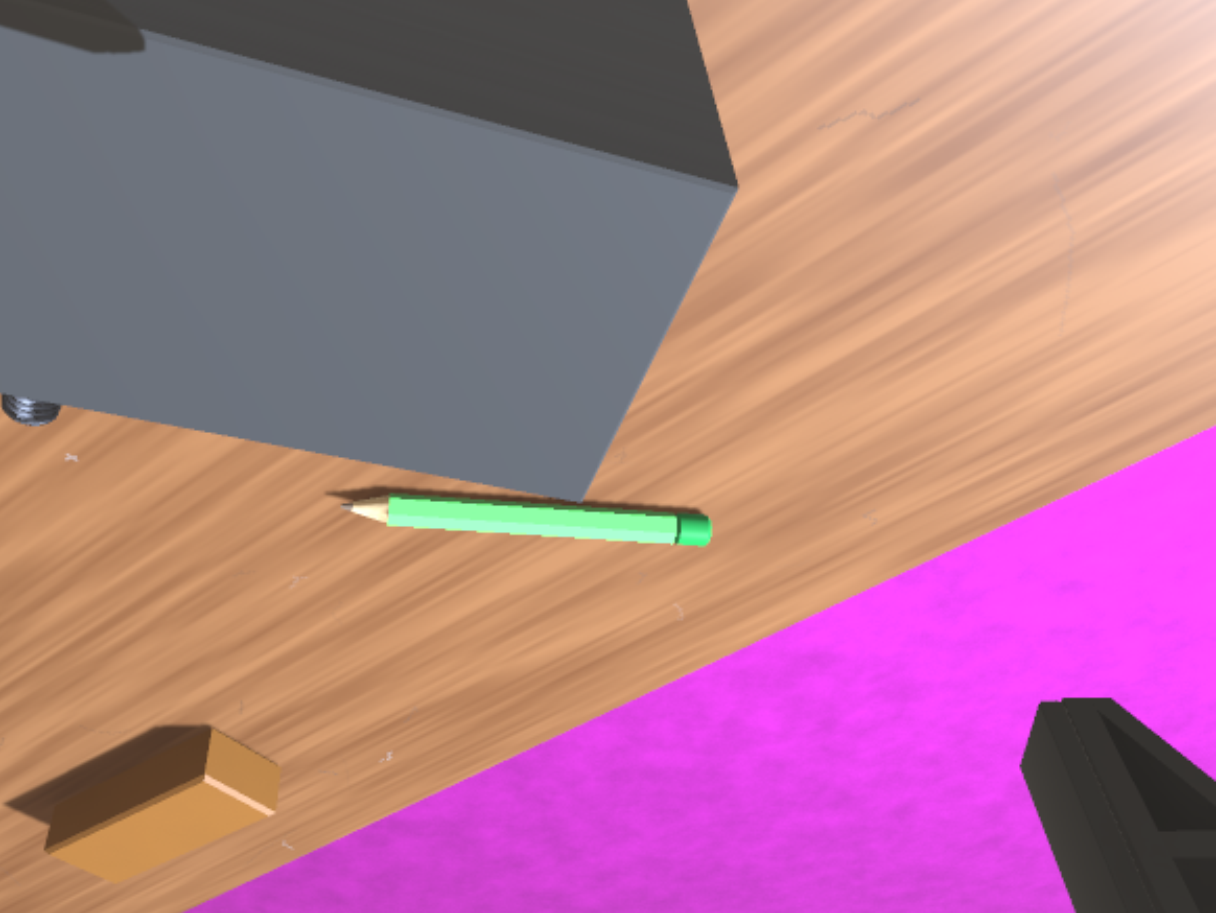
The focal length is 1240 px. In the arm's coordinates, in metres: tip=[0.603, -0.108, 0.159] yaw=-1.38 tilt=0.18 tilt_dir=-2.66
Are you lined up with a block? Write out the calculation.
Block: at (301, 201)
Going straight down, the gripper lands at: (451, 162)
Offset right in the image ≈ -0.019 m
Offset up in the image ≈ -0.004 m
Image right, in the arm's axes = (cos(yaw), sin(yaw)) = (cos(-1.38), sin(-1.38)) = (0.190, -0.982)
Image up, in the arm's axes = (-sin(yaw), cos(yaw)) = (0.982, 0.190)
Move = offset right · image right + offset up · image up = -0.019 · (0.190, -0.982) + (-0.004) · (0.982, 0.190) = (-0.008, 0.018) m
Target = tip + move = (0.603, -0.108) + (-0.008, 0.018) = (0.595, -0.090) m
Length of the move = √((-0.008)² + 0.018²) = 0.01970 m
Lined up (within 0.02 m)? 0.01970 < 0.02, so yes
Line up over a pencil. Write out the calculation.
Pencil: at (535, 519)
Going straight down, the gripper lands at: (451, 162)
Offset right in the image ≈ 0.008 m
Offset up in the image ≈ -0.139 m
Image right, in the arm's axes = (cos(yaw), sin(yaw)) = (cos(-1.38), sin(-1.38)) = (0.190, -0.982)
Image up, in the arm's axes = (-sin(yaw), cos(yaw)) = (0.982, 0.190)
Move = offset right · image right + offset up · image up = 0.008 · (0.190, -0.982) + (-0.139) · (0.982, 0.190) = (-0.135, -0.034) m
Target = tip + move = (0.603, -0.108) + (-0.135, -0.034) = (0.468, -0.142) m
Length of the move = √((-0.135)² + (-0.034)²) = 0.139 m
Lined up already (within 0.02 m)? 0.139 ≥ 0.02, so no
